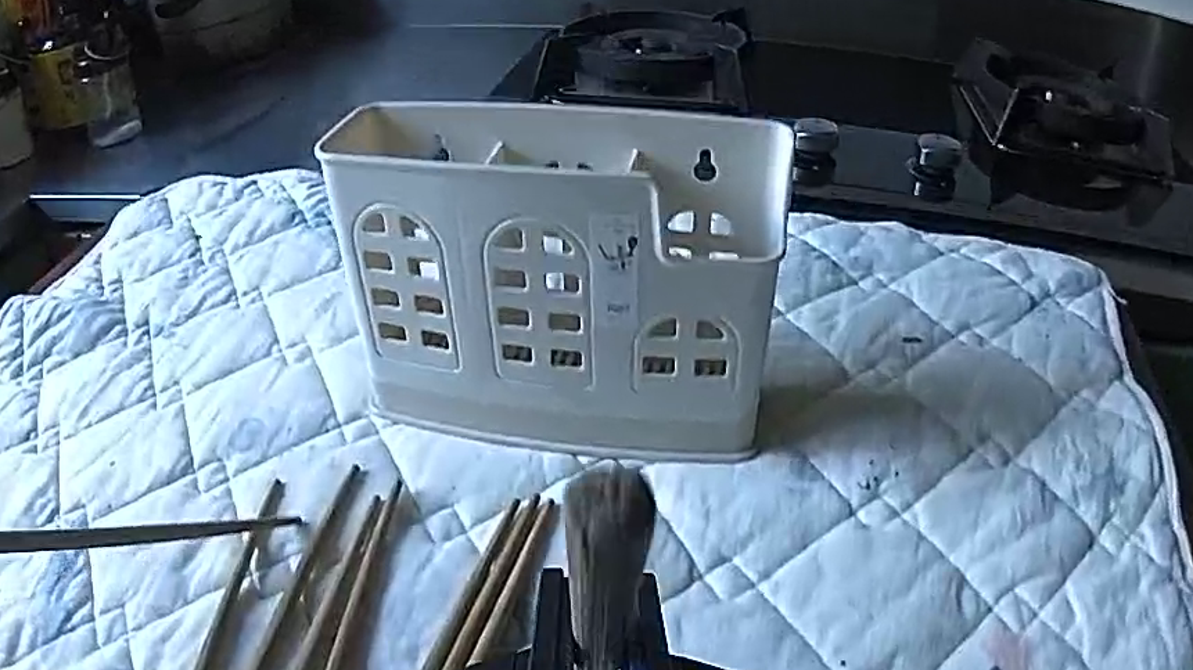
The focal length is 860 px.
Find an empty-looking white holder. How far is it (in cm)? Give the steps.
Location: (560, 276)
Edges: (346, 260), (772, 294)
Size in the image = √((772 - 346)² + (294 - 260)²) = 427 px
Physical size ≈ 18.3 cm
Distance = focal length × physical size / size in the image = 860 × 18.3 / 427 = 36.9 cm
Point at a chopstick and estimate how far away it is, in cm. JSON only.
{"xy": [207, 663], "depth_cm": 30.1}
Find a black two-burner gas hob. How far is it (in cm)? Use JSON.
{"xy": [1021, 144], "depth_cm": 70.4}
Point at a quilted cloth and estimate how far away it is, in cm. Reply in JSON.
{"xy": [945, 569], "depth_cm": 33.2}
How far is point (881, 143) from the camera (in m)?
0.729
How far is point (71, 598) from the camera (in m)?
0.325
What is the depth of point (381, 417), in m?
0.421
